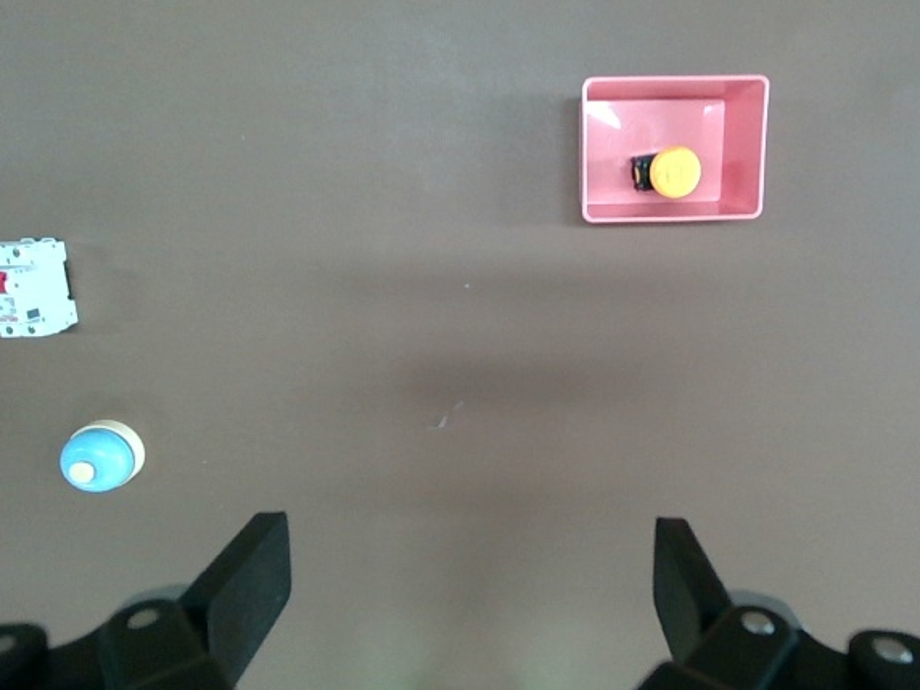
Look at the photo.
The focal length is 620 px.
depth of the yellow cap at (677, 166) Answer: Seen from the camera, the yellow cap at (677, 166) lies at a depth of 0.467 m.
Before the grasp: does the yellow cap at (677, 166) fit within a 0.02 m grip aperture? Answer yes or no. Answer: no
